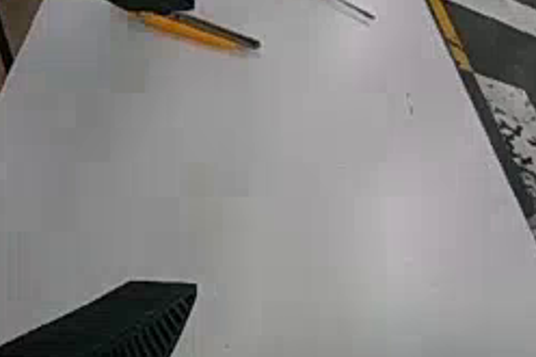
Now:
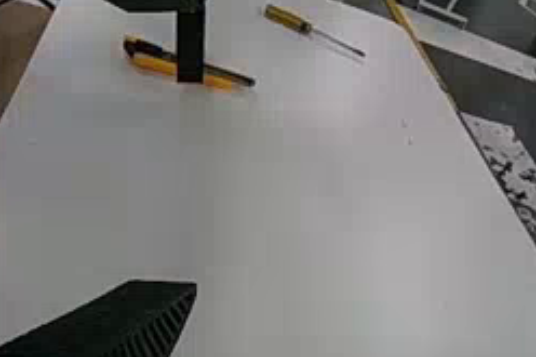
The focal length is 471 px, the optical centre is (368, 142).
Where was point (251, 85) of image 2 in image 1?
[255, 47]
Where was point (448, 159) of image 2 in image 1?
[448, 129]
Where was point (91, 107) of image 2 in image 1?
[96, 65]
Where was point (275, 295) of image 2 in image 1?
[265, 258]
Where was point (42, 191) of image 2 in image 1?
[46, 149]
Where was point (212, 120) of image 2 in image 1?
[215, 82]
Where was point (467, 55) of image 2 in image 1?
[487, 13]
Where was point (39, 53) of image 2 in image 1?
[46, 7]
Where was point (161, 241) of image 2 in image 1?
[158, 202]
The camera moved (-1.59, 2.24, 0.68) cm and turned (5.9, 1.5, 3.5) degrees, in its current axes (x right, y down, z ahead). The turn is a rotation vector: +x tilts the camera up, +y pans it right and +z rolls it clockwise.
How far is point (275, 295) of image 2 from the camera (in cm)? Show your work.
Same point in image 1: (265, 258)
Lens distortion: small
With the camera's turn undone = (265, 258) rotated by (-5.9, -1.5, -3.5) degrees = (258, 319)
Disparity in y = 319 - 295 = 24 px
Pixels from centre = 319 - 142 = 177 px
Depth = (focal length * move down - pixels from centre * move ahead) / disparity = (471 * 2.24 - 177 * 0.68) / 24 = (1055.04 - 120.36) / 24 = 934.68 / 24 = 38.9 cm
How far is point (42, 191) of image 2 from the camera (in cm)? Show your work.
Same point in image 1: (46, 149)
Lens distortion: small
With the camera's turn undone = (46, 149) rotated by (-5.9, -1.5, -3.5) degrees = (27, 219)
Disparity in y = 219 - 191 = 28 px
Pixels from centre = 219 - 142 = 77 px
Depth = (focal length * move down - pixels from centre * move ahead) / disparity = (471 * 2.24 - 77 * 0.68) / 28 = (1055.04 - 52.36) / 28 = 1002.68 / 28 = 35.8 cm
